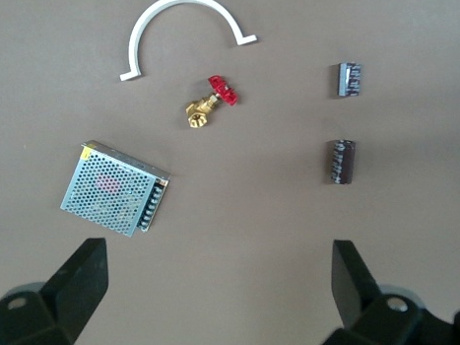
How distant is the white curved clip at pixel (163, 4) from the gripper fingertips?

44.0 centimeters.

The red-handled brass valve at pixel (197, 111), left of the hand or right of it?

Left.

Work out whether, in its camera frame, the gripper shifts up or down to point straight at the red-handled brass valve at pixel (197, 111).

Up.

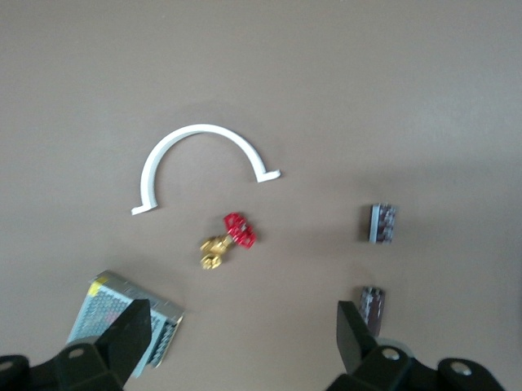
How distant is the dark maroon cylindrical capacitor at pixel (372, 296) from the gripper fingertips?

29.3 centimeters.

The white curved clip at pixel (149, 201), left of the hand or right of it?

Left.

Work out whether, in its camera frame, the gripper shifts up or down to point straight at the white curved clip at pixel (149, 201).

Up.

